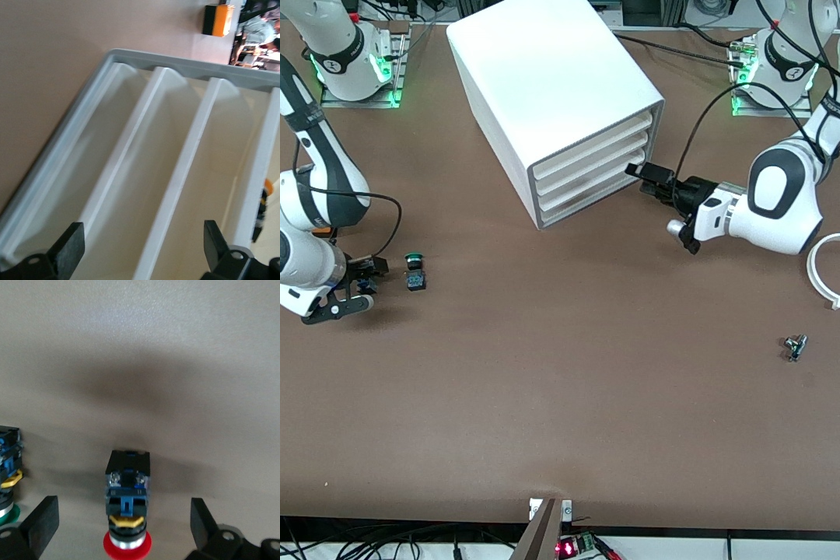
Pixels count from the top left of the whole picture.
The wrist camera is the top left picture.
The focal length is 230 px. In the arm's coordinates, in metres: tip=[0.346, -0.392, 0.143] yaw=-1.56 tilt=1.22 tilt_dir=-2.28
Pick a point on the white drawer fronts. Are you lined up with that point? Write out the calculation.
White drawer fronts: pixel (174, 175)
Where the gripper would land if lowered straight down: (4, 161)
Offset right in the picture ≈ 0.054 m
Offset up in the picture ≈ -0.001 m
Picture right, in the arm's axes = (cos(yaw), sin(yaw)) = (cos(-1.56), sin(-1.56)) = (0.011, -1.000)
Picture up, in the arm's axes = (-sin(yaw), cos(yaw)) = (1.000, 0.011)
Move = offset right × picture right + offset up × picture up = 0.054 × (0.011, -1.000) + (-0.001) × (1.000, 0.011) = (0.000, -0.054) m
Goal = tip + move = (0.346, -0.392) + (0.000, -0.054) = (0.346, -0.446) m
Length of the move = √(0.000² + (-0.054)²) = 0.054 m
Lined up (within 0.02 m)? 0.054 ≥ 0.02, so no
